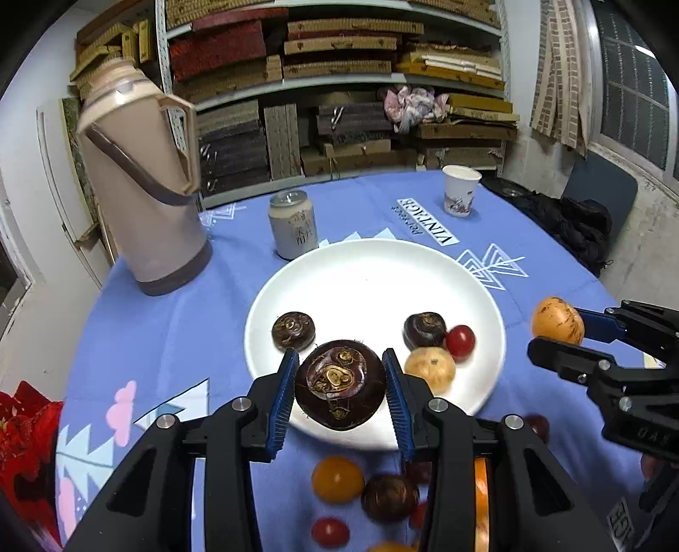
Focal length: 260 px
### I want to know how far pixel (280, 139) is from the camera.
That's 113.7 cm.

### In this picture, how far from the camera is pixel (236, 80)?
It's 83.8 cm away.

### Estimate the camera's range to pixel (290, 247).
I'd estimate 36.4 cm.

